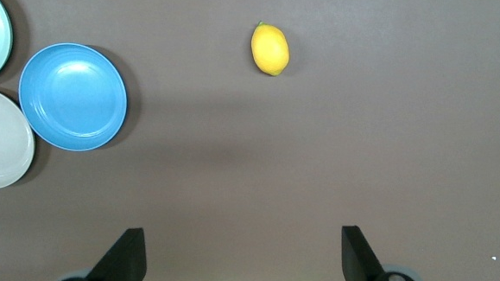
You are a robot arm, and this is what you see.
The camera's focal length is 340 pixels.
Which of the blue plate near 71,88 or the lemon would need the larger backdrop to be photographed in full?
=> the blue plate
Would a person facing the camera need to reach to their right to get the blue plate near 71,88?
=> yes
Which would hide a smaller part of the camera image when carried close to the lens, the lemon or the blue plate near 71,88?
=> the lemon
